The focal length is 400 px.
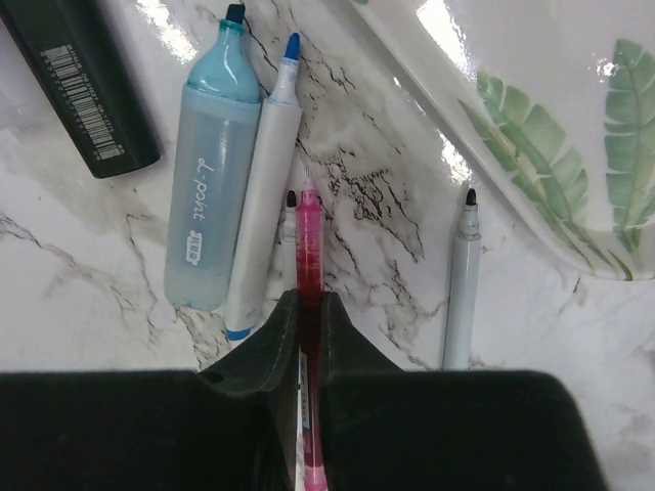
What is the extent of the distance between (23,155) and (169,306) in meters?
0.075

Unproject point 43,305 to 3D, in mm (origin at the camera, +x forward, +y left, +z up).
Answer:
(167, 121, -24)

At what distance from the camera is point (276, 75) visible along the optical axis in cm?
12.6

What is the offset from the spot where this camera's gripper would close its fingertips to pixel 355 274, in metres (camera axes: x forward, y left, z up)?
(0.009, -0.016, 0.009)

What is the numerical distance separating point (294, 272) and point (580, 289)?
114 mm

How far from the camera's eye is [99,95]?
118 mm

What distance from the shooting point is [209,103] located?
11.7 centimetres

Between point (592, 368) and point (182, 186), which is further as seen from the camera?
point (592, 368)

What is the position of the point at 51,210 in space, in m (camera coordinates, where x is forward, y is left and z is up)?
(0.148, 0.104, 0.014)

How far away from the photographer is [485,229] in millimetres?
148

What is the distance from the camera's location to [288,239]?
14.8 centimetres

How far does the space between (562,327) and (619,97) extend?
9.2cm

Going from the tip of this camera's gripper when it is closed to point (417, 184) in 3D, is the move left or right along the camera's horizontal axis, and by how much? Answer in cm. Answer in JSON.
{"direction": "right", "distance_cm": 3.7}

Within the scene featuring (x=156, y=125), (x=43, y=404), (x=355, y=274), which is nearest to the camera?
(x=43, y=404)

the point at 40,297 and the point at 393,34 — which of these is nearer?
the point at 393,34

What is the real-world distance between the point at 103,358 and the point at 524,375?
7.54 inches

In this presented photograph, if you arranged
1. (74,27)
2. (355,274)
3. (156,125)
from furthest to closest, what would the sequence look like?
(355,274), (156,125), (74,27)

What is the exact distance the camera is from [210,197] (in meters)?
0.130

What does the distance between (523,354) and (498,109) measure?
0.350ft

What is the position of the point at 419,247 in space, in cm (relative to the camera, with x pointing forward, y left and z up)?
(15.2, -3.3, 0.0)

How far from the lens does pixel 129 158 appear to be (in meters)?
0.127

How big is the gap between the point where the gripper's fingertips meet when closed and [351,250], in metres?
0.024

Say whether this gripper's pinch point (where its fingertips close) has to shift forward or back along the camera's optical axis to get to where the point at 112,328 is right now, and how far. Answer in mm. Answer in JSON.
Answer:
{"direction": "forward", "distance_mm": 23}

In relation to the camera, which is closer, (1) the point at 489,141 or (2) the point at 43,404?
(2) the point at 43,404

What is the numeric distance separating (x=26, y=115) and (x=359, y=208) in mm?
111

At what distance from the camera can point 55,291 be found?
16.4 cm

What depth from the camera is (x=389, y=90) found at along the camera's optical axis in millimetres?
128
